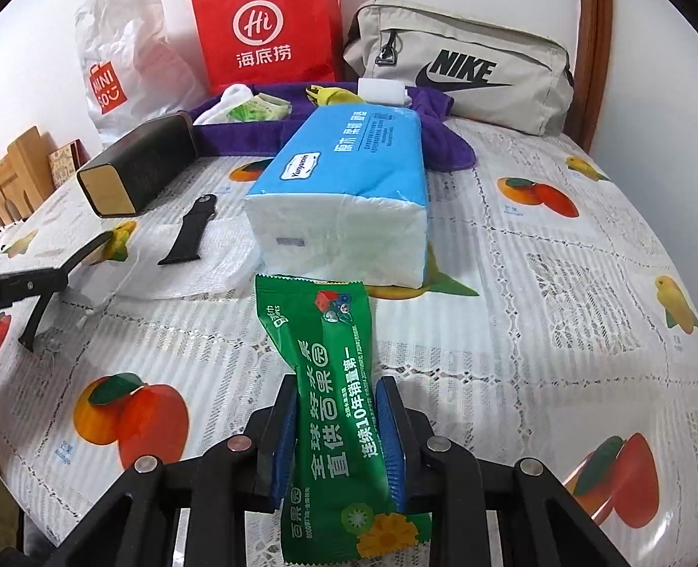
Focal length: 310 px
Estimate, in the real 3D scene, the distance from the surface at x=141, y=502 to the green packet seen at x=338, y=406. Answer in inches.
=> 2.9 in
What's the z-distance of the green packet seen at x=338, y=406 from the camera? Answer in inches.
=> 4.1 in
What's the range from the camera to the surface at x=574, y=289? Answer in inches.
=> 6.5 in
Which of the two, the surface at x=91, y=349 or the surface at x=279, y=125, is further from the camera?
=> The surface at x=279, y=125
